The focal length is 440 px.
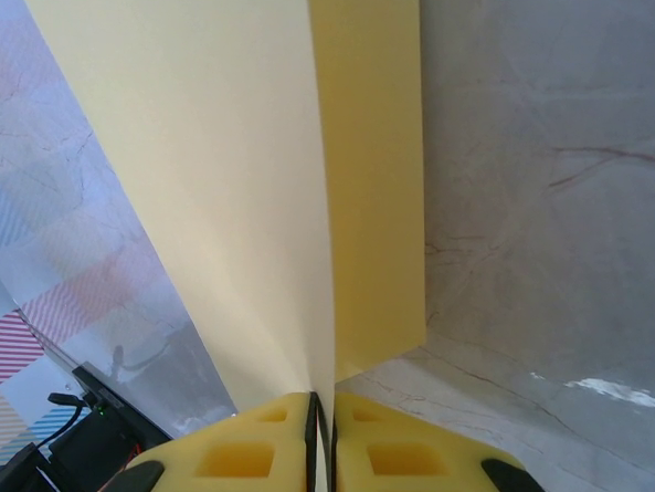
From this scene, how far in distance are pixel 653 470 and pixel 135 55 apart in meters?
0.129

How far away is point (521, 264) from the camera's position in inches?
2.74

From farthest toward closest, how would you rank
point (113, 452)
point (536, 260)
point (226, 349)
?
point (113, 452), point (226, 349), point (536, 260)

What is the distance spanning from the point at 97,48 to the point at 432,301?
10.1cm

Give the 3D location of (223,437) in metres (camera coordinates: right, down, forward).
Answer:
(-0.017, 0.031, 0.069)

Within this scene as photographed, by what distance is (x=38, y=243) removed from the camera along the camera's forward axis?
0.924 ft

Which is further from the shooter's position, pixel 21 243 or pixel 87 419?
pixel 87 419

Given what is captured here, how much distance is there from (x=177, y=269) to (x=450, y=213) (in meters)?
0.100

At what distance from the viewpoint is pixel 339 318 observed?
0.078 metres

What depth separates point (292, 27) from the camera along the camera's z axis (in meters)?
0.063

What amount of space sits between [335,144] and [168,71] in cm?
4.9

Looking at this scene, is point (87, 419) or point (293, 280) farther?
point (87, 419)

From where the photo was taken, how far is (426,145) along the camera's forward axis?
0.226 ft

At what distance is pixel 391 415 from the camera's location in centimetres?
7.7

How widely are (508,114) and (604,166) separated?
0.044 feet

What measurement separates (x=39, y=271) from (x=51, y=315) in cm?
10.1

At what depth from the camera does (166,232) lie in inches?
5.24

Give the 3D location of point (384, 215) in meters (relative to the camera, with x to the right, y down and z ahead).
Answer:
(0.009, -0.005, 0.070)

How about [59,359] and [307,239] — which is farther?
[59,359]

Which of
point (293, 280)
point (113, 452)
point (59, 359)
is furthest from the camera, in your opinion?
point (59, 359)

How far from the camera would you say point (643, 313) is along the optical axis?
0.202 feet

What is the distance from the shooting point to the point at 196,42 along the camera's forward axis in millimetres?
80

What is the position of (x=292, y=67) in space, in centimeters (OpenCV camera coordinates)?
(-0.5, -2.7, 6.7)
